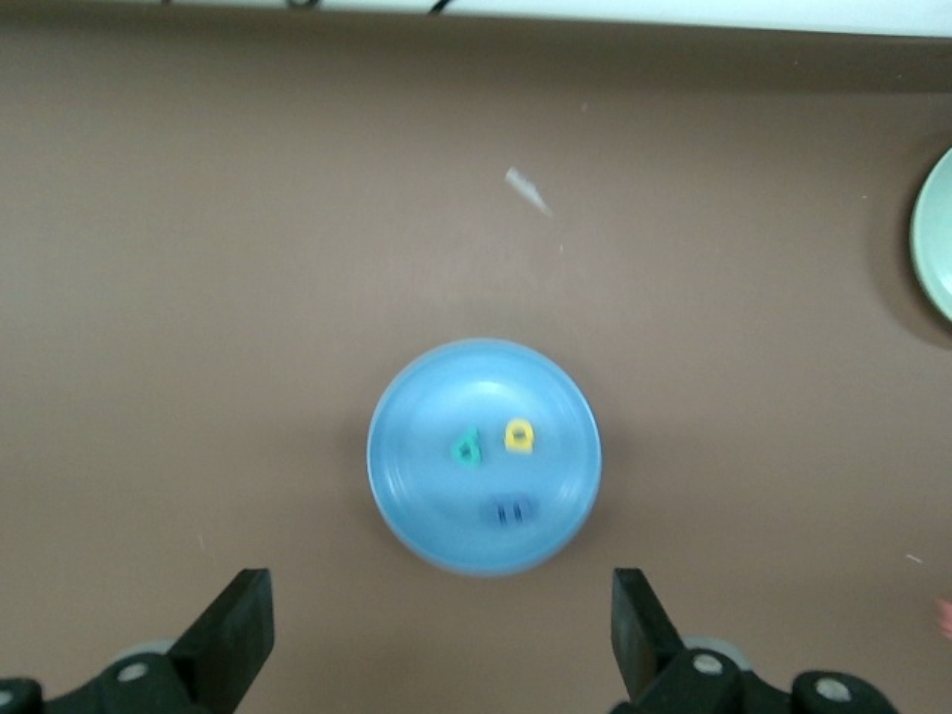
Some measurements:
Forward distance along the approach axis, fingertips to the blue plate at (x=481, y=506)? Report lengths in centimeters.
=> About 33.9 cm.
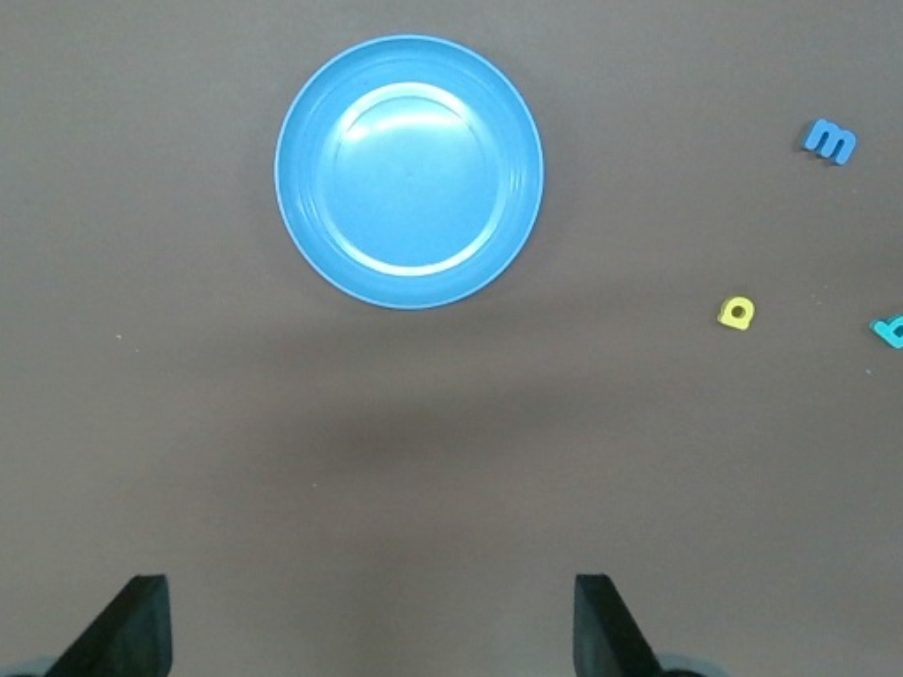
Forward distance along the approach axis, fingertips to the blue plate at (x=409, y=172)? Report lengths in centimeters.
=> About 37.4 cm.
